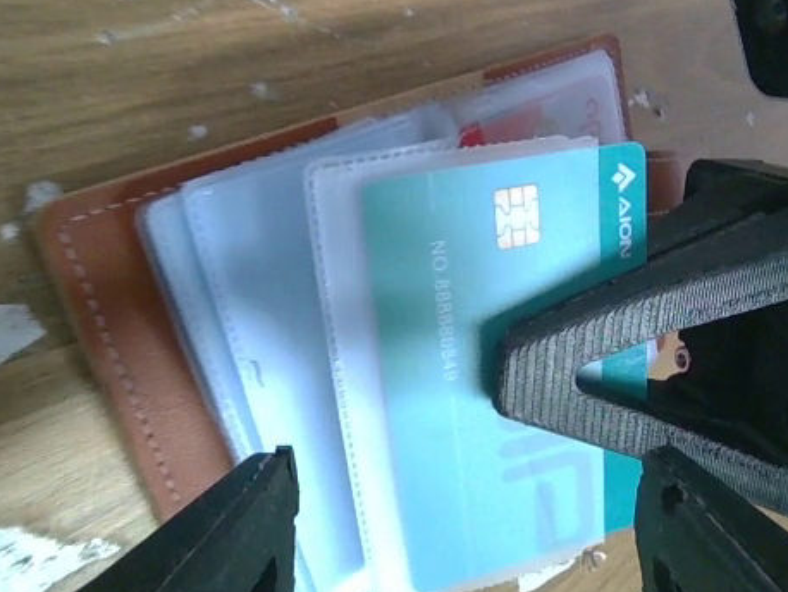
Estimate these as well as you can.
Q: What about the teal credit card located at x=475, y=246, within 0.99 inches of the jaw tips? Write 1 for yes and 0 for no.
A: 0
